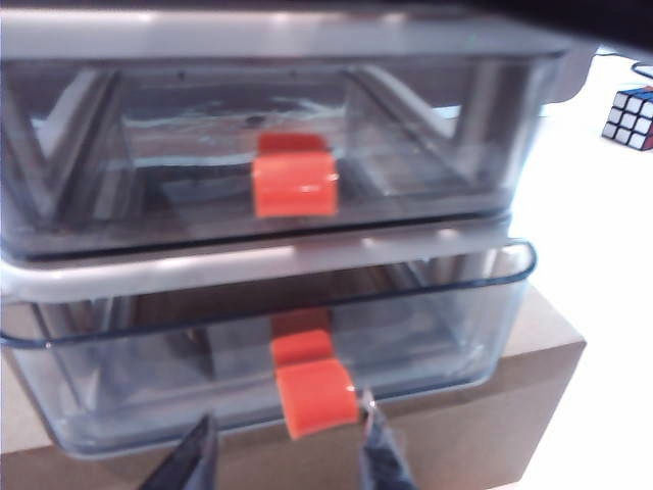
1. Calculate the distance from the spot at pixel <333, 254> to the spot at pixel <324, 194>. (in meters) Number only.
0.02
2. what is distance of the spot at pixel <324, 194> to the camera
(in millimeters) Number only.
95
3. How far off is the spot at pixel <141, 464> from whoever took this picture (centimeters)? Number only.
15
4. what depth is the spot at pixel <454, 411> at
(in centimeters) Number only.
17
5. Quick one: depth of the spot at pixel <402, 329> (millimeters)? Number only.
137
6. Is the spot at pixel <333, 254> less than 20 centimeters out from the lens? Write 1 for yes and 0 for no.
1
